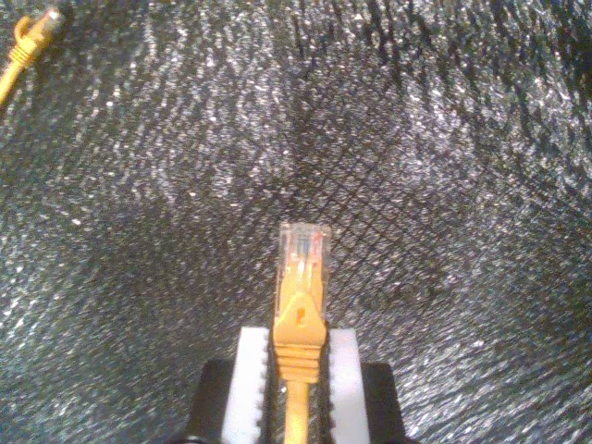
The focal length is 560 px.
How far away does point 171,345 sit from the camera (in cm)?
34.0

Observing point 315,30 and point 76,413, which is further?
point 76,413

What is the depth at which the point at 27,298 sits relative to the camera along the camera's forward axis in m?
0.345

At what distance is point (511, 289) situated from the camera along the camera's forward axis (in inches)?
12.62

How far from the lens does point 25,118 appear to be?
1.102 ft

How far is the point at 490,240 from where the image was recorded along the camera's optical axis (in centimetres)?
32.0

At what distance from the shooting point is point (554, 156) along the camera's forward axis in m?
0.313

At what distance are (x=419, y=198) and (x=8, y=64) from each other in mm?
253

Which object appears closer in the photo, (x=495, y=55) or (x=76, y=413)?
(x=495, y=55)

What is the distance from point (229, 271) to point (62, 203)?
10.8 cm

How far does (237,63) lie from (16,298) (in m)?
0.195

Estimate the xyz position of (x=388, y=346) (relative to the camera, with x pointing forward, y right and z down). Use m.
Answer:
(0.329, 0.050, 0.074)

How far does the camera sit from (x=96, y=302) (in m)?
0.342

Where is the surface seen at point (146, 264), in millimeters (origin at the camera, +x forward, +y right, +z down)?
(338, -94, 26)

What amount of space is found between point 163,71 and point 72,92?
56 mm

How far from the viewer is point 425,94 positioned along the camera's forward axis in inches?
12.44

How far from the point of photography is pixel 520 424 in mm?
321

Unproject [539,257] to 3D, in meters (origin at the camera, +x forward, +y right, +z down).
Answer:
(0.318, 0.133, 0.021)

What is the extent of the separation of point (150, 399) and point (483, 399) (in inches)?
7.72

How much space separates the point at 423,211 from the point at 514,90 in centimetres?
8.2

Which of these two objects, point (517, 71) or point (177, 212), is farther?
point (177, 212)
